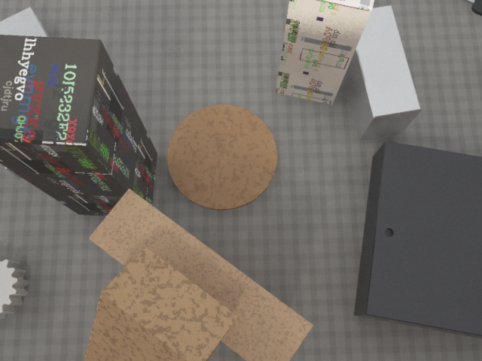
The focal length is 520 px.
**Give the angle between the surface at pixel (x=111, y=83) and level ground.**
Around 90 deg.

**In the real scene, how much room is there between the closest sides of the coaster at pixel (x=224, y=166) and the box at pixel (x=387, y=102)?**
Around 2.7 inches.

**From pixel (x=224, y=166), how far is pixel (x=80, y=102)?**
Around 7.5 inches.

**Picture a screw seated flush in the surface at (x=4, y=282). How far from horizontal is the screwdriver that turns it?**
Around 90 deg.

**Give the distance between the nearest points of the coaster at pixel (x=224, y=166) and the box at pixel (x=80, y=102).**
Around 0.3 inches.

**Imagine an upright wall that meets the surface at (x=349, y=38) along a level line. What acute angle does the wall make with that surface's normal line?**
Around 90 deg.

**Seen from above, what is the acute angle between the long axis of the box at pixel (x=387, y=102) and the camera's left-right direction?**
Around 80 deg.

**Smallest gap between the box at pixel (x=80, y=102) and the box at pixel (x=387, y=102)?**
Around 6.6 inches.

